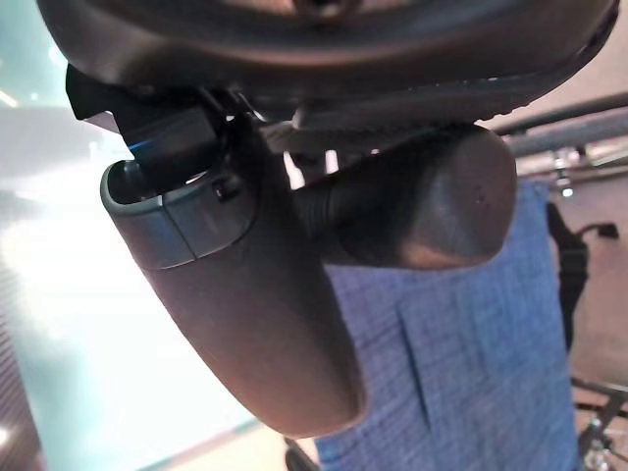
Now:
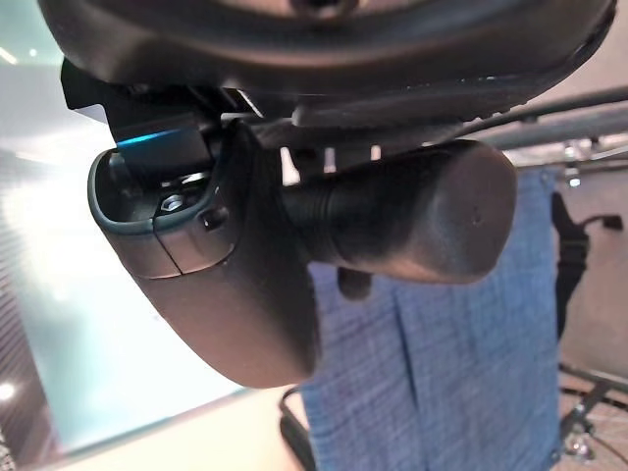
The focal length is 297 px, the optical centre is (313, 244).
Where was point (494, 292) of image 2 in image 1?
[498, 304]
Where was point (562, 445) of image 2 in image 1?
[582, 464]
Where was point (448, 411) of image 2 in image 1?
[462, 431]
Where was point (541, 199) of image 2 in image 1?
[536, 210]
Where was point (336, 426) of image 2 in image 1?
[345, 450]
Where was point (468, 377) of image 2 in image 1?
[480, 393]
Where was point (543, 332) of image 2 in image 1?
[551, 343]
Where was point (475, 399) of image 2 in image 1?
[489, 417]
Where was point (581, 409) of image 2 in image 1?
[598, 424]
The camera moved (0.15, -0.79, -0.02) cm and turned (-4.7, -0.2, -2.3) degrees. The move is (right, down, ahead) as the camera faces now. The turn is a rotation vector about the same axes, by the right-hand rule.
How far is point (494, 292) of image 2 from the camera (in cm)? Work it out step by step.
In image 1: (498, 304)
Lens distortion: small
Without the rotation = (498, 304) rotated by (4.7, 0.2, 2.3) degrees = (495, 286)
Shift in y = 286 - 292 = -6 px, too small to triangulate
Depth by eye ~ 37.4 cm
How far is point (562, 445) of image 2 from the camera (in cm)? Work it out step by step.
In image 1: (582, 464)
Lens distortion: small
Without the rotation = (582, 464) rotated by (4.7, 0.2, 2.3) degrees = (561, 439)
Shift in y = 439 - 445 = -6 px, too small to triangulate
Depth by eye ~ 47.0 cm
